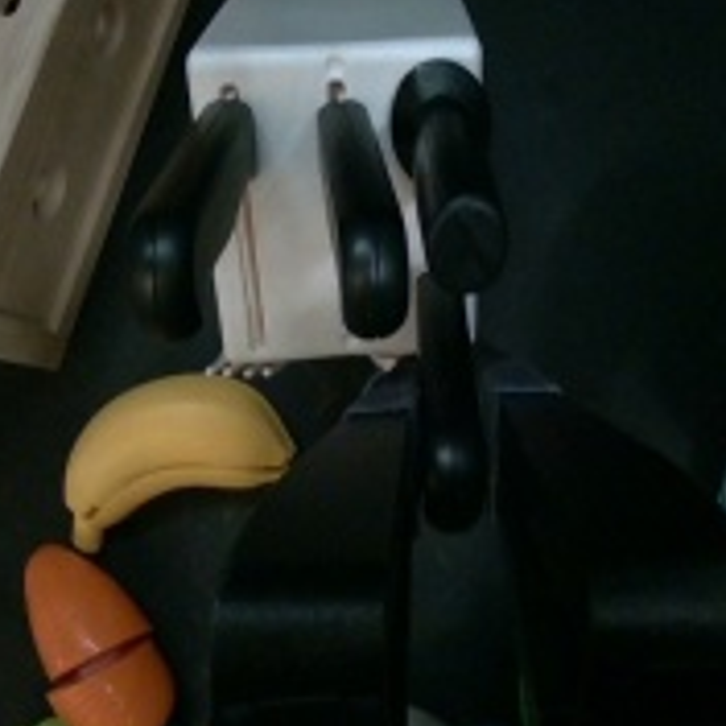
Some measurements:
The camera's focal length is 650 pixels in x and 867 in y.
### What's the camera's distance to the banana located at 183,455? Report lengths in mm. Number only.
248

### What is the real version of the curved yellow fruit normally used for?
Peeling and eating.

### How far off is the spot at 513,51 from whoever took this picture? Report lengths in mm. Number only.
271

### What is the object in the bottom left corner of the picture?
It is an orange, carrot-like toy with a cut line across it.

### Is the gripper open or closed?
The gripper is open, with a gap between its two jaws.

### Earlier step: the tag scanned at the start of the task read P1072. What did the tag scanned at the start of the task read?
The tag read P1072.

